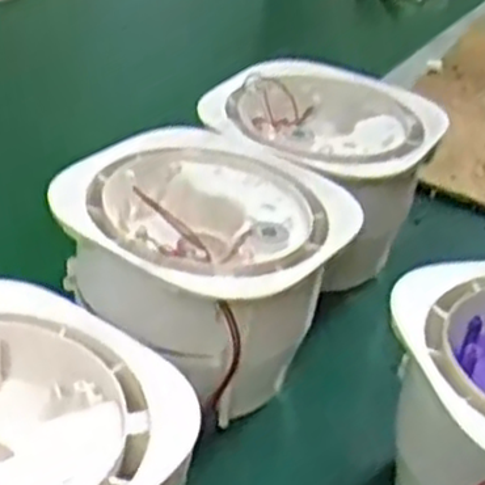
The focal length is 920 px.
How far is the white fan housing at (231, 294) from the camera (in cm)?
49.2
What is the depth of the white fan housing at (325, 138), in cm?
61.8
